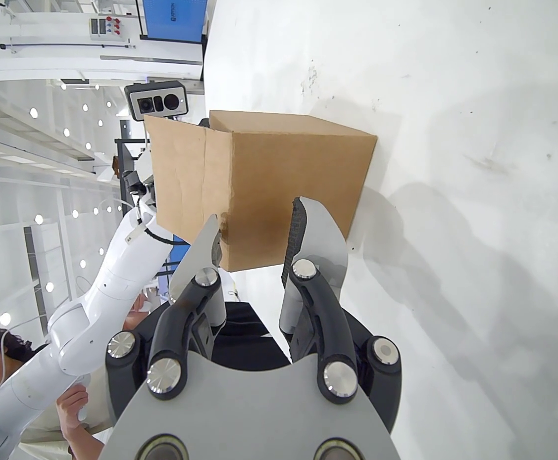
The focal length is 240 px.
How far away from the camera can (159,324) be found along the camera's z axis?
7.2cm

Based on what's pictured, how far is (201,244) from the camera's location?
103 millimetres

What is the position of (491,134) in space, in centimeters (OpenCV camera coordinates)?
(7.1, -3.1, 7.5)

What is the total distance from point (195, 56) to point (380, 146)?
3693mm

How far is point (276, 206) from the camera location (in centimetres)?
12.2

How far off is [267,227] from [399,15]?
11.9cm

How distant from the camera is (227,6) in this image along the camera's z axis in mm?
363

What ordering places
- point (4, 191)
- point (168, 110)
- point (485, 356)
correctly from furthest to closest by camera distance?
1. point (4, 191)
2. point (168, 110)
3. point (485, 356)

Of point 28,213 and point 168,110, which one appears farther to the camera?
point 28,213

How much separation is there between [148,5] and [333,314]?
3.529 m

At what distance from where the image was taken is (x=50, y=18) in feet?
7.105

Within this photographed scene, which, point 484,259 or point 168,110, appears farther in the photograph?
point 168,110

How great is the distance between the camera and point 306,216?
105 mm

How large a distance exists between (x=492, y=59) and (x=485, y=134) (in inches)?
0.95

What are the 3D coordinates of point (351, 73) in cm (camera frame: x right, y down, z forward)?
(4.2, -9.2, 13.3)

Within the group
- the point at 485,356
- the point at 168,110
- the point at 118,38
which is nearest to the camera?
the point at 485,356

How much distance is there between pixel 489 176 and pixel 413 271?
0.171ft

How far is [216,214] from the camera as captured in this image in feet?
0.397

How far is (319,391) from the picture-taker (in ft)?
0.198

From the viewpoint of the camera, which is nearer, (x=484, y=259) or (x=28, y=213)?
(x=484, y=259)

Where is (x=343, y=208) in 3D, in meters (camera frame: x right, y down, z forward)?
(0.037, -0.013, 0.142)

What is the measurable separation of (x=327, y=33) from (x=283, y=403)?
0.648 feet

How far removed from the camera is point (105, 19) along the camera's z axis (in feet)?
7.846
